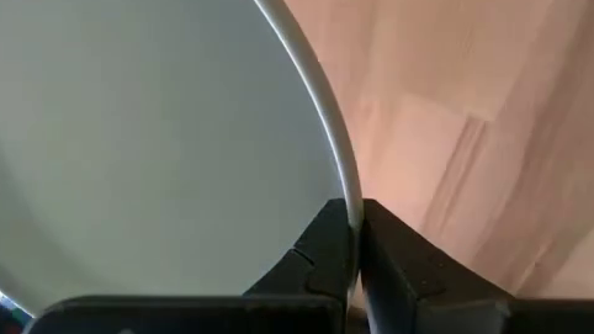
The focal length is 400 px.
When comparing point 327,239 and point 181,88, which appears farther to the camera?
point 181,88

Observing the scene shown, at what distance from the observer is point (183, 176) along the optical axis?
0.446ft

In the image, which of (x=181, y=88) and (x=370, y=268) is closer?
(x=370, y=268)

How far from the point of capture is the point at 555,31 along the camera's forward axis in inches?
5.46

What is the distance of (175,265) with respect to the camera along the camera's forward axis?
0.512 feet

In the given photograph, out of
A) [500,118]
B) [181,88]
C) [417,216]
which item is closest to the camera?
[181,88]

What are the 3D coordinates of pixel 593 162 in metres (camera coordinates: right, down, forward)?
(0.120, -0.002, 0.154)

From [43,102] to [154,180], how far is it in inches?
1.87

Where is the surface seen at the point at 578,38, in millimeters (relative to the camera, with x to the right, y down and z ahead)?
(102, -46, 136)

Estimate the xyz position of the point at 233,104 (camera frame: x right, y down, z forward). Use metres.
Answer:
(-0.017, -0.017, 0.108)

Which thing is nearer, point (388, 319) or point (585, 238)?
point (388, 319)

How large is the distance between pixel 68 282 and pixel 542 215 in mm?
211

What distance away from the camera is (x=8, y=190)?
6.63 inches

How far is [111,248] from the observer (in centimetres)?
16.6

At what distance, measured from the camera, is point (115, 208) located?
0.518 feet

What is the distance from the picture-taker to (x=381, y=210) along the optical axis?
0.097m

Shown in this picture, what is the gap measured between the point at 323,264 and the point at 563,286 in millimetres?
180

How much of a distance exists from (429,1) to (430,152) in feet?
0.234

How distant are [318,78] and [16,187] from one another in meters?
0.150

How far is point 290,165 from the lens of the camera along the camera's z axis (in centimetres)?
10.9

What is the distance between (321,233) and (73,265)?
13.8cm

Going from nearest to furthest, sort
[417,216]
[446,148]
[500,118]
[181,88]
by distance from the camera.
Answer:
[181,88] < [500,118] < [446,148] < [417,216]

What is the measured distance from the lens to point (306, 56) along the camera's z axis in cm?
7.6
